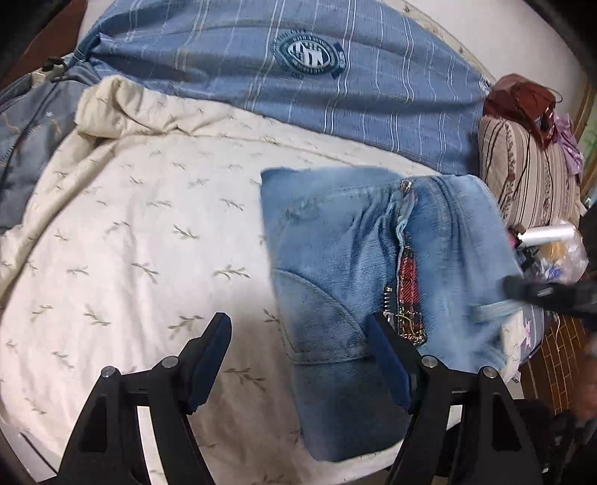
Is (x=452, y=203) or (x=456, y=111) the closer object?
(x=452, y=203)

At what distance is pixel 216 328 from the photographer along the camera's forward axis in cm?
9.3

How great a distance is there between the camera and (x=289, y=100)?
0.36m

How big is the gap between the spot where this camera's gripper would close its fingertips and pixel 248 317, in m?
0.04

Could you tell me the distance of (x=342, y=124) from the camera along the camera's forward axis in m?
0.40

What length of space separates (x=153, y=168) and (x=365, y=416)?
0.31m

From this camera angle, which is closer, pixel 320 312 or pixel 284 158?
pixel 320 312

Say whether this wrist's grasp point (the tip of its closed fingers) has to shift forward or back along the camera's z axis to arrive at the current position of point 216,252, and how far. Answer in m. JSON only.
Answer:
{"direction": "forward", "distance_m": 0.043}

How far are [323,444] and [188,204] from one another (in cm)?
22.1

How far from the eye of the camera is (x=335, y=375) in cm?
11.0

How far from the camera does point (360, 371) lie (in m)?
0.11

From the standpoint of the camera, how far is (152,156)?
0.772 feet

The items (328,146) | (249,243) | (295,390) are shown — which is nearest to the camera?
(295,390)

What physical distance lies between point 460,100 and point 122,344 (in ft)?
2.60

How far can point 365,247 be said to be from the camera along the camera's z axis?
13.6 centimetres

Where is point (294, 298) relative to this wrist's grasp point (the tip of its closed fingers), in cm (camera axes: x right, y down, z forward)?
(-0.1, -0.9, 0.6)

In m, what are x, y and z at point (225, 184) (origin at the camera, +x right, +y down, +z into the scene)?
(-0.077, -0.077, 0.230)

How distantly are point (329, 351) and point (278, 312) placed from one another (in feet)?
0.18

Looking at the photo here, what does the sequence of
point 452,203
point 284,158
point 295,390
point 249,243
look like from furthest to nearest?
1. point 284,158
2. point 249,243
3. point 452,203
4. point 295,390

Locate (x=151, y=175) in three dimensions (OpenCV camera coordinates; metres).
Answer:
(-0.165, -0.091, 0.210)

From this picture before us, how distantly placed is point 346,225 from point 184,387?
128mm

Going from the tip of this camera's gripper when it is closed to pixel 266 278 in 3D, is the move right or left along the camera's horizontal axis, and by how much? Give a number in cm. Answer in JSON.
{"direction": "left", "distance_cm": 2.3}

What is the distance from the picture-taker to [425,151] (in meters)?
0.45

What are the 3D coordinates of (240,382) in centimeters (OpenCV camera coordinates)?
(-3.5, 7.8, 12.3)

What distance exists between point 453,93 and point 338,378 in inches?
27.27

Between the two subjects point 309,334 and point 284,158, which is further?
point 284,158

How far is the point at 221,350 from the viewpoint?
93mm
